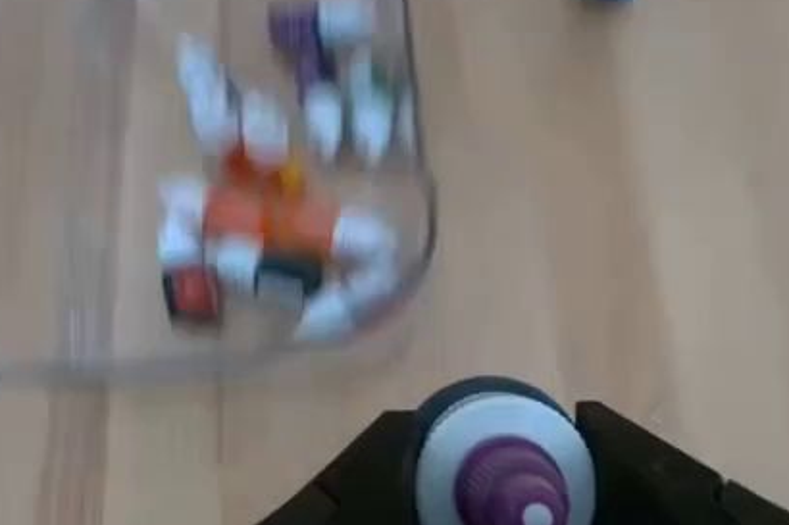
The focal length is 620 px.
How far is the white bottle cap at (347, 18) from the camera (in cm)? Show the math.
Physical size ≈ 2.8 cm
Edges: (318, 18), (374, 18)
Apparent size = 374 - 318 = 56 px
Depth = focal length * physical size / apparent size = 620 * 2.8 / 56 = 31.0 cm
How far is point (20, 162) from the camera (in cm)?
29.2
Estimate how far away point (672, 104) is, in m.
0.289
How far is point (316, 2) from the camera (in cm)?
29.8
